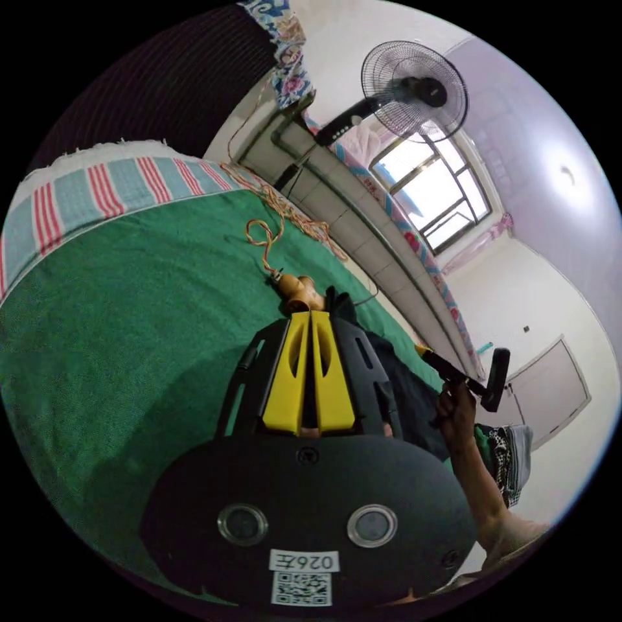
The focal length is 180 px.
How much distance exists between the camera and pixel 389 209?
902 millimetres

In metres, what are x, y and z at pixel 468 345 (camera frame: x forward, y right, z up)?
(1.544, 1.684, -0.316)

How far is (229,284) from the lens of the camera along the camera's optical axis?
21.9 cm

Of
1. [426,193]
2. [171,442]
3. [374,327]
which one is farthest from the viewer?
[426,193]

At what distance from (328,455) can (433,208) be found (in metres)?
3.897

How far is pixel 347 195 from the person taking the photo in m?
0.890

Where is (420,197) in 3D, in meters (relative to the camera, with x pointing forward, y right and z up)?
(2.477, 1.881, 2.096)

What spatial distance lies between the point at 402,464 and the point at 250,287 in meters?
0.249

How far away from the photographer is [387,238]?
3.359ft

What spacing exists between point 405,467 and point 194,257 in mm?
268

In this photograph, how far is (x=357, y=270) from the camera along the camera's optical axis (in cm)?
73.6

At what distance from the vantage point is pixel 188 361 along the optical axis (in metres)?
0.139

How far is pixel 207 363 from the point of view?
15.1 cm

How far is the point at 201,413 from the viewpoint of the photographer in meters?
0.123

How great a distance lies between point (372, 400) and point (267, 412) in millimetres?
42

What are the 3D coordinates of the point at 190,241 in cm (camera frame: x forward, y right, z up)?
(20.3, -16.6, 10.2)

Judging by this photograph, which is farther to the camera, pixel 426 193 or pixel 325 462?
pixel 426 193

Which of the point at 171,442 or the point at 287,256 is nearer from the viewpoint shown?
the point at 171,442

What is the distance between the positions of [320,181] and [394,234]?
1.779ft

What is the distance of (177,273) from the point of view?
0.170 metres

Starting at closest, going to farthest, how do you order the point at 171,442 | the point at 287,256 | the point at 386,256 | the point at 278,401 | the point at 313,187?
the point at 278,401
the point at 171,442
the point at 287,256
the point at 313,187
the point at 386,256

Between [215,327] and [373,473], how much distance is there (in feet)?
0.611

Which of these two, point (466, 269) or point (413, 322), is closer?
point (413, 322)
